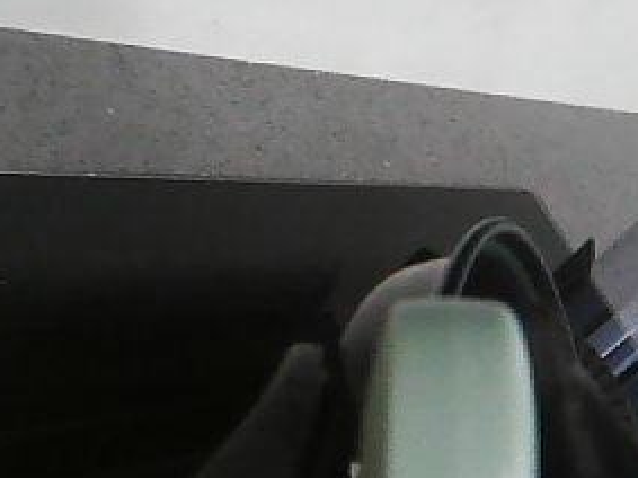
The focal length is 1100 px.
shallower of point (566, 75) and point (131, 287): point (131, 287)
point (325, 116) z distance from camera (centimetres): 72
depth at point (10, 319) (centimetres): 47
